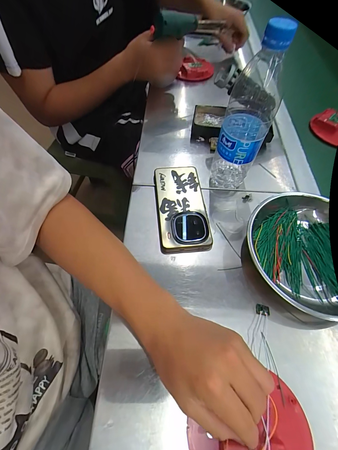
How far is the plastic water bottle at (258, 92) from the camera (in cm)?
32.2
